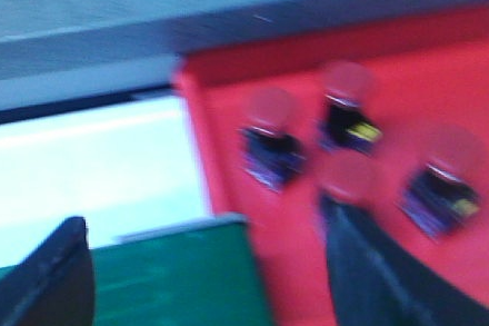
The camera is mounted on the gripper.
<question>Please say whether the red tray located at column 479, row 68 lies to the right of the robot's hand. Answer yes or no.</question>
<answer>Yes</answer>
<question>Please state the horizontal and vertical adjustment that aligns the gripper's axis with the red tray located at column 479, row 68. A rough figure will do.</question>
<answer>Right: 24 cm and down: 7 cm</answer>
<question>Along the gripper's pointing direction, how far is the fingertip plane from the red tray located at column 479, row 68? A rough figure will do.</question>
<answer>Around 37 cm</answer>
